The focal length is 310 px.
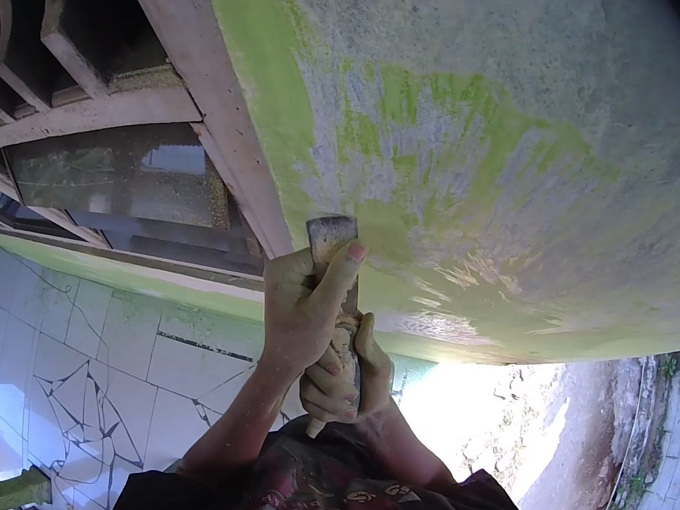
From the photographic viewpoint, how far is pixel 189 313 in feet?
6.404

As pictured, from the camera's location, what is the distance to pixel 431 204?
0.185 metres

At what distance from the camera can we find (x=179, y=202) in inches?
11.72

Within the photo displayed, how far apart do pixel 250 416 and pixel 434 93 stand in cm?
29.1

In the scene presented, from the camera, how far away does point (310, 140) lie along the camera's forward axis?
15.0 cm

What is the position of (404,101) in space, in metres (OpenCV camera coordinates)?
(0.028, -0.062, 0.115)

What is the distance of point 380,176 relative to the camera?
171 millimetres

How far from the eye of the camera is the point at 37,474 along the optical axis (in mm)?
1315

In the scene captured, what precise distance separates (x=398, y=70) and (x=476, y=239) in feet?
0.487

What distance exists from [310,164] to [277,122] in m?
0.038

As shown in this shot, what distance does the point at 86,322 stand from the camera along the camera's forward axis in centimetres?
184.8

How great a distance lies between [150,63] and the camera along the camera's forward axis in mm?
129

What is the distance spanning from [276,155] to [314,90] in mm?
58

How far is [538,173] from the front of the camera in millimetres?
130

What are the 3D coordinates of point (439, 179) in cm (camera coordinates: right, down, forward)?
(5.5, -4.1, 16.0)

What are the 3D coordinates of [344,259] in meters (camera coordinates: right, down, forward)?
(0.003, 0.004, 0.230)

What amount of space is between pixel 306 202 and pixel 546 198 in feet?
0.518
